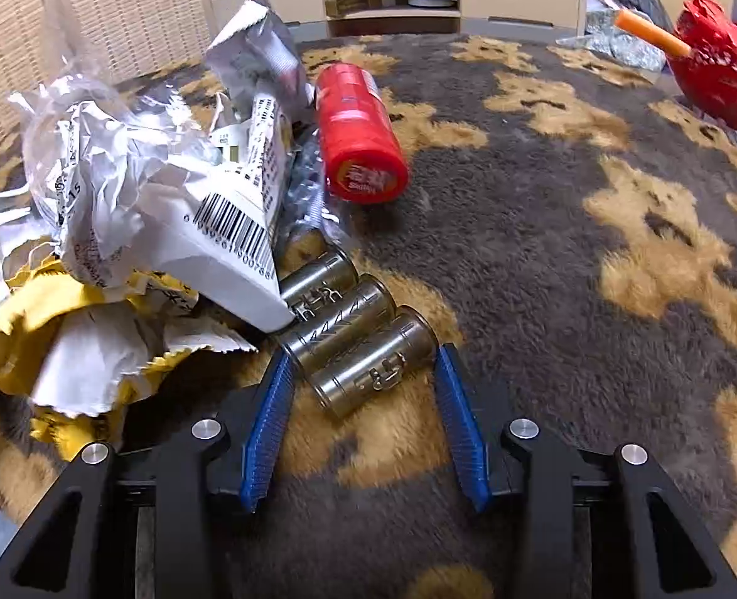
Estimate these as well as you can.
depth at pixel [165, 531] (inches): 2.0
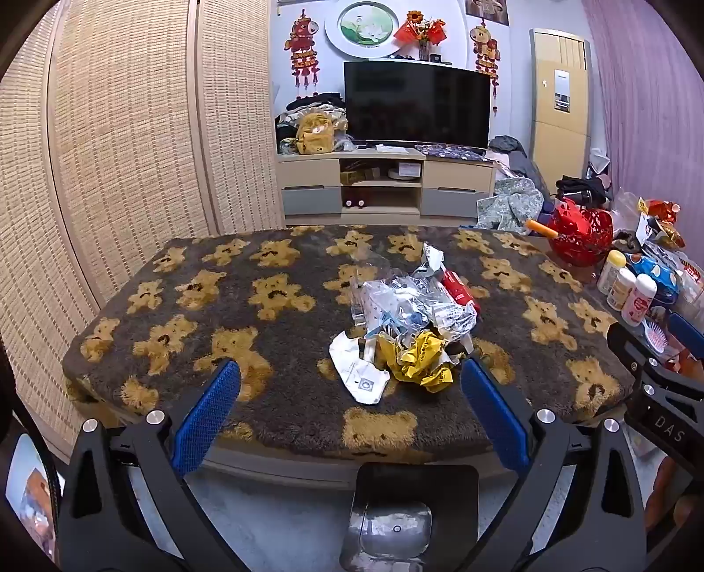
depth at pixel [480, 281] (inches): 18.5
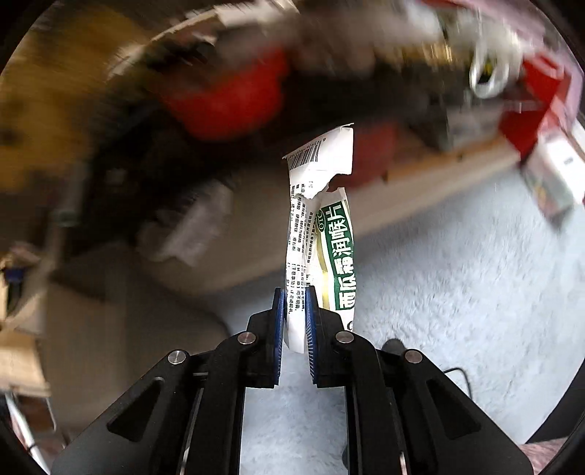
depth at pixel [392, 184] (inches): 12.1
